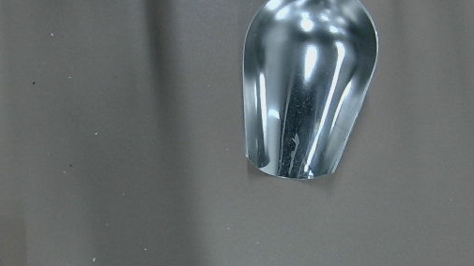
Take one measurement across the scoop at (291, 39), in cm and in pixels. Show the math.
True span ≈ 9.8 cm
Opposite edges: (245, 37), (377, 45)
Apparent span = sqrt((377 - 245)^2 + (45 - 37)^2) = 132 px
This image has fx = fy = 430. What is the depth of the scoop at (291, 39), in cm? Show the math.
Distance from the camera = focal length * true span / apparent span = 430 * 9.8 / 132 = 31.9 cm
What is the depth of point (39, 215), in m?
0.359
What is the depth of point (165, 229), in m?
0.356
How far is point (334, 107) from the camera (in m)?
0.330
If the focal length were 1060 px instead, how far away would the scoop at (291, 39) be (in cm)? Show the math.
Distance from the camera = focal length * true span / apparent span = 1060 * 9.8 / 132 = 78.7 cm
